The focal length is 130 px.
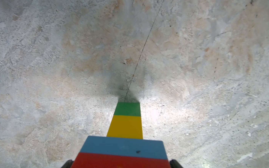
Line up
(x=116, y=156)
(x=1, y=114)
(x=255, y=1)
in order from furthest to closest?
(x=1, y=114), (x=255, y=1), (x=116, y=156)

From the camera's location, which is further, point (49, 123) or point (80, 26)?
point (49, 123)

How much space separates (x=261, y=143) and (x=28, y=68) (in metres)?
0.34

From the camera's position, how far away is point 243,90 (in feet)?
0.57

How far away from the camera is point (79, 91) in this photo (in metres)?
0.18

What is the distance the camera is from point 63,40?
16.1 cm

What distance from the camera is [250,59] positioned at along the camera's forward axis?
0.547ft

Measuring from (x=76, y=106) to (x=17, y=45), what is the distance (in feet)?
0.36

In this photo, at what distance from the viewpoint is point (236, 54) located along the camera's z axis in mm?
165

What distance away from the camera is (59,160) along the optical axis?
204mm

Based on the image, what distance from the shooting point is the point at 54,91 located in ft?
0.58

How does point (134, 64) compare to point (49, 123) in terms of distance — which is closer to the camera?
point (134, 64)

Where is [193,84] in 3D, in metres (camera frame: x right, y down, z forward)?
(0.074, 0.002, 0.174)

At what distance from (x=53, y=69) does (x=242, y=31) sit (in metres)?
0.23

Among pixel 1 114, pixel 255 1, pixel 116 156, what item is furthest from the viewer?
pixel 1 114

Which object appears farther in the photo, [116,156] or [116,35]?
[116,35]

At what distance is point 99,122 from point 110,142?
99mm

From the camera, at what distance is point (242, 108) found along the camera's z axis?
180mm

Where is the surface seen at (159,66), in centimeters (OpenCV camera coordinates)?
(3.0, -2.0, 16.8)

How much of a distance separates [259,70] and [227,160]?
0.13 meters

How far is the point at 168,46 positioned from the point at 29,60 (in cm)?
18.6

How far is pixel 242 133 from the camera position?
18.9 cm

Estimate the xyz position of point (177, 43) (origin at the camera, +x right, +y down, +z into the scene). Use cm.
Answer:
(5.0, -4.5, 16.2)
